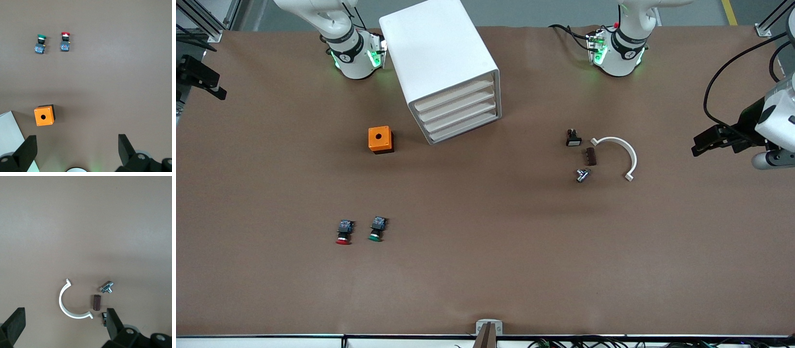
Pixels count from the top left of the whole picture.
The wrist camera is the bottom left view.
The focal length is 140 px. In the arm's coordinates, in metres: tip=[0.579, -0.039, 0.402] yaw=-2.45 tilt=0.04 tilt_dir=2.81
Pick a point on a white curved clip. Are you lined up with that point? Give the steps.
White curved clip: at (63, 309)
Where the gripper would land: (69, 266)
Error right in the picture ≈ -0.031 m
Error up in the picture ≈ -0.176 m
Picture right, in the arm's axes = (cos(yaw), sin(yaw)) = (cos(-2.45), sin(-2.45)) = (-0.770, -0.638)
Picture up, in the arm's axes = (-sin(yaw), cos(yaw)) = (0.638, -0.770)
Move = error right × picture right + error up × picture up = -0.031 × (-0.770, -0.638) + (-0.176) × (0.638, -0.770) = (-0.088, 0.155) m
Goal = tip + move = (0.579, -0.039) + (-0.088, 0.155) = (0.491, 0.116) m
Distance to move = √((-0.088)² + 0.155²) = 0.178 m
Lined up (within 0.02 m)? 0.178 ≥ 0.02, so no
